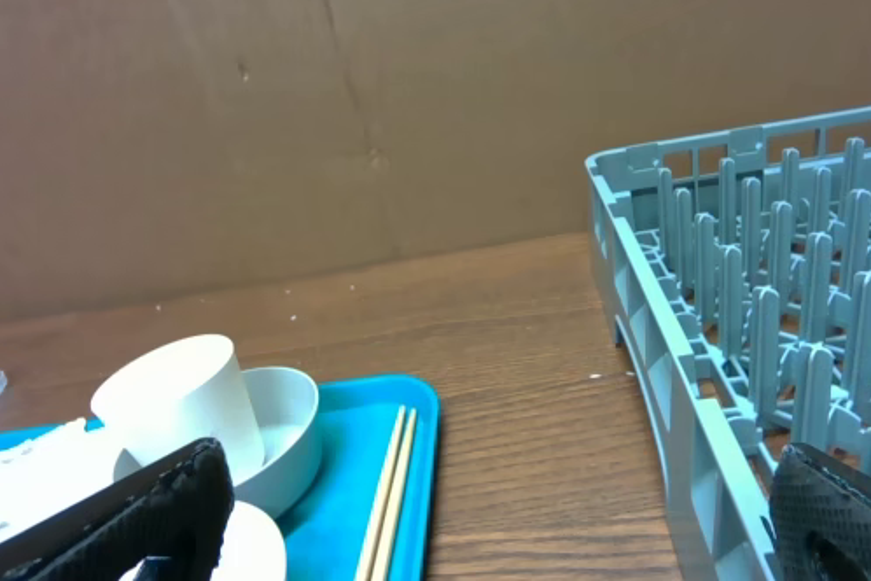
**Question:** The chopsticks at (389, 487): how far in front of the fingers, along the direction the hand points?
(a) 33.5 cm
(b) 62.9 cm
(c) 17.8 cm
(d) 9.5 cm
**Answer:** c

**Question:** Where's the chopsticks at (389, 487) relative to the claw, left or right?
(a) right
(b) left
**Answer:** b

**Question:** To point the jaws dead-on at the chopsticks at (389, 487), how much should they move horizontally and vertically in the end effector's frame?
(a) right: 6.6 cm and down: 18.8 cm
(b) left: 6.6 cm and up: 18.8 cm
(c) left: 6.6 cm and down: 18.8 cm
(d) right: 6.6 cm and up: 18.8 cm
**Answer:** c

